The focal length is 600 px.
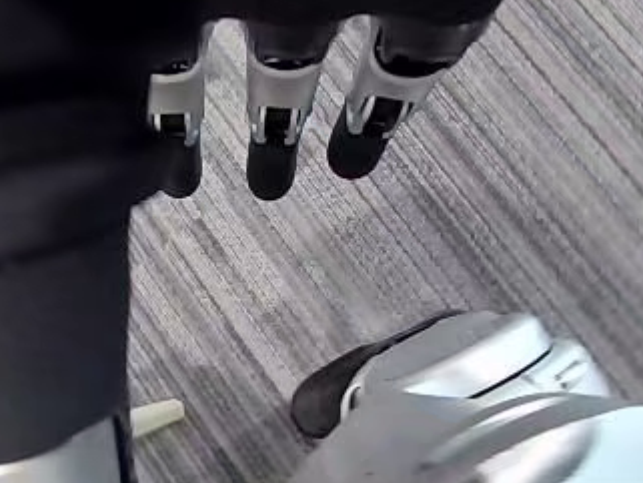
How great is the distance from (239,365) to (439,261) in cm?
20.8

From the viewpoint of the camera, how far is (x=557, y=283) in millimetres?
594

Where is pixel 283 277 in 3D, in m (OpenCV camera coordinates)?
(-0.036, 0.034, 0.594)

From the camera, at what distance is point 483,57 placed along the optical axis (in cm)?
64.0

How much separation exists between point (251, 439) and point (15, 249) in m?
0.55

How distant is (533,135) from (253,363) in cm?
32.6

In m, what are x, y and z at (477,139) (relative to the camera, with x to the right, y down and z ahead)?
(0.137, -0.090, 0.623)

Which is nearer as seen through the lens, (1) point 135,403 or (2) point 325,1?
(2) point 325,1

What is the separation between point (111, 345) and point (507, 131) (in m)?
0.60

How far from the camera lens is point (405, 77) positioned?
6.10 inches

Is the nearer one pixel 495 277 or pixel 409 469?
pixel 409 469

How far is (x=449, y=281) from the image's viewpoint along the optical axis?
594 millimetres

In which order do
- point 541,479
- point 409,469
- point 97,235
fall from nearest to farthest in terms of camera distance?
point 97,235, point 541,479, point 409,469

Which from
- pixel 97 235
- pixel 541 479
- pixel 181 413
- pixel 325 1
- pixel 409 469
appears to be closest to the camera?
pixel 97 235

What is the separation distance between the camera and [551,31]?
0.65 meters

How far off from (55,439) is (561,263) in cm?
59.1

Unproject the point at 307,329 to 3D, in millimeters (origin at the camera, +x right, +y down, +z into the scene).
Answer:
(-13, 84, 582)

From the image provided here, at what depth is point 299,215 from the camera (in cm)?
60.8

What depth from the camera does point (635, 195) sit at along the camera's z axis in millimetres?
612

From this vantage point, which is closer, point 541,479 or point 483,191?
point 541,479

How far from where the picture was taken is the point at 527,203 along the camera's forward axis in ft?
2.00

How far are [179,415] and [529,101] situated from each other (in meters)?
0.43

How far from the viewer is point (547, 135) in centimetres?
62.4
